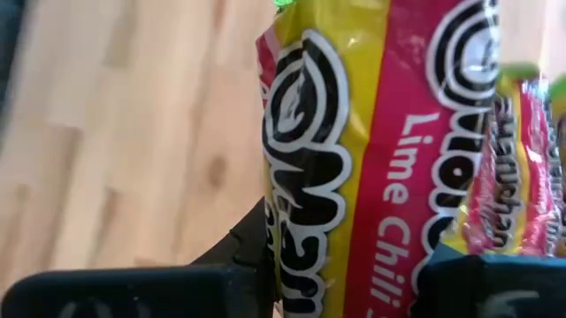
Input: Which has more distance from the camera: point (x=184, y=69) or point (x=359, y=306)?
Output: point (x=184, y=69)
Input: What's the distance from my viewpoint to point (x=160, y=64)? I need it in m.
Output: around 0.31 metres
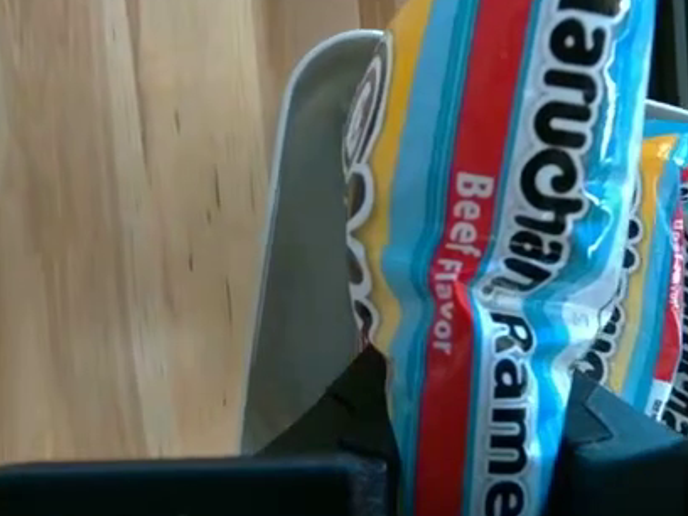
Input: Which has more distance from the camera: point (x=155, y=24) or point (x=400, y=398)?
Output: point (x=155, y=24)
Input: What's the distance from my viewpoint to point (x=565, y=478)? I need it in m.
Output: around 0.06 metres
